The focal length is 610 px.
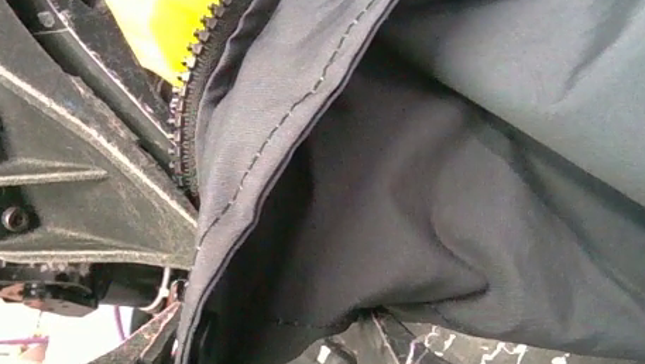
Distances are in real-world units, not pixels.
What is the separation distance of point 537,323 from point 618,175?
0.040m

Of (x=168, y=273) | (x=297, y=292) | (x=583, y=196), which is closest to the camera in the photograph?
(x=297, y=292)

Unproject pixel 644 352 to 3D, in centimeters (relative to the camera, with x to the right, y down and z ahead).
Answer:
(8.2, 4.3, 15.3)

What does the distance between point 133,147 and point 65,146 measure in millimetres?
22

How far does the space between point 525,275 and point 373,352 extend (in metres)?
0.056

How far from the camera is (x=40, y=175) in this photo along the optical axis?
156 millimetres

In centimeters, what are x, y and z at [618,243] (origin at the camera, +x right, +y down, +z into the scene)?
(7.6, 1.6, 15.7)

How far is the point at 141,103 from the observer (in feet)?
0.505

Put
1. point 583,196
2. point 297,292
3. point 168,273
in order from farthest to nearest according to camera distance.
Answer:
point 168,273 → point 583,196 → point 297,292

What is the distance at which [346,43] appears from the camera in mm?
119

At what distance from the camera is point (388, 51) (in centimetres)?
16.7

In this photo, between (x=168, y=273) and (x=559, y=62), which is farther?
(x=168, y=273)

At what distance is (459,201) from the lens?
0.527 ft

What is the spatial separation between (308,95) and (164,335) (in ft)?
0.175

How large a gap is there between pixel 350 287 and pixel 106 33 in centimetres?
9.3

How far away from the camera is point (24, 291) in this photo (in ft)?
1.426

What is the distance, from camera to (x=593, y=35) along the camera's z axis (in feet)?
0.495

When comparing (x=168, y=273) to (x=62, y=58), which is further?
(x=168, y=273)

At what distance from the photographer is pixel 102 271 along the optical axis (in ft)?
1.583

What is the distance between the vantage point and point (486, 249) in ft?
0.505

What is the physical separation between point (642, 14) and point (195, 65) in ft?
0.338

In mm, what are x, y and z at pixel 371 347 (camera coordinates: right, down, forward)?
(10, 33, 119)
